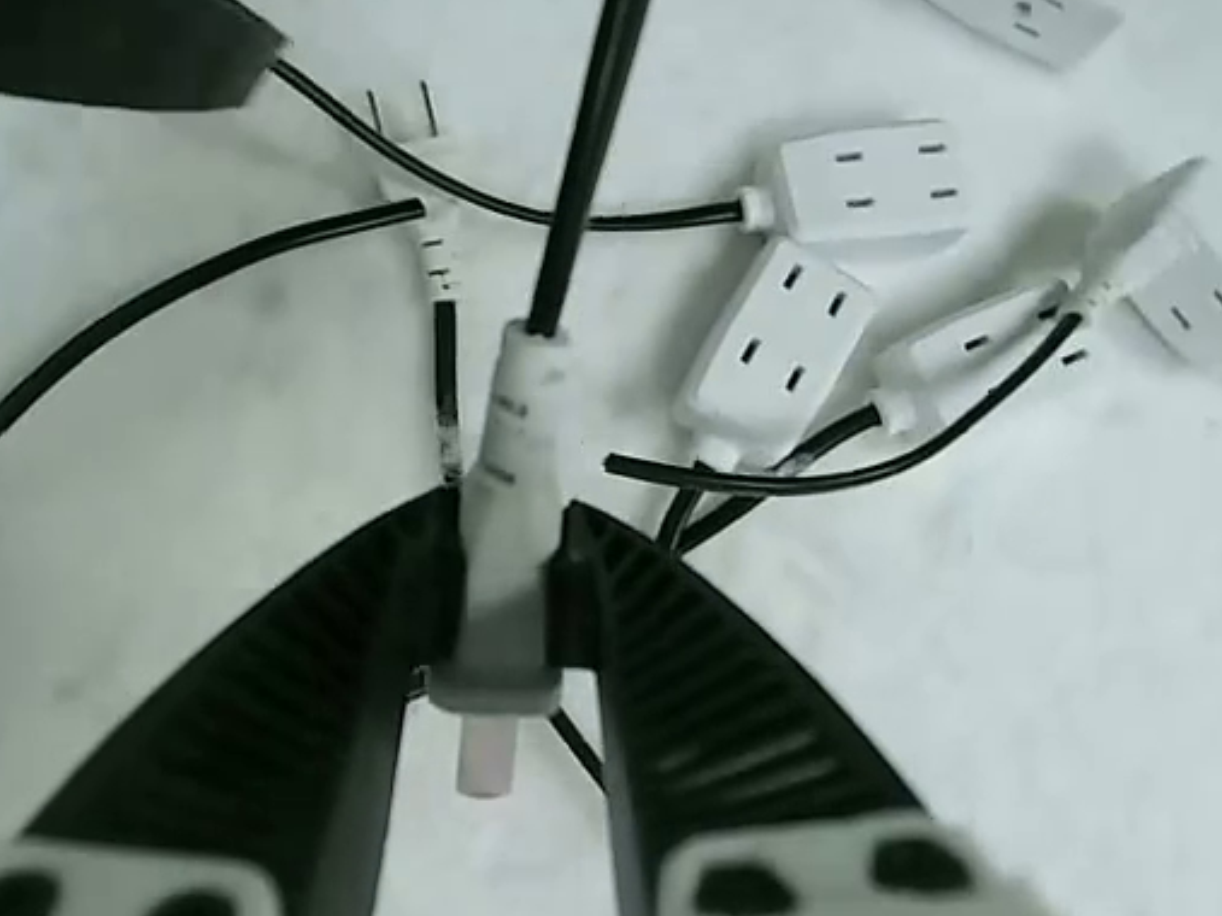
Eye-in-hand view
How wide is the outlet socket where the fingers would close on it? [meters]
Roughly 0.030 m
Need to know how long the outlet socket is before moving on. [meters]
Roughly 0.051 m
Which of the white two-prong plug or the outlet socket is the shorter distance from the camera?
The white two-prong plug
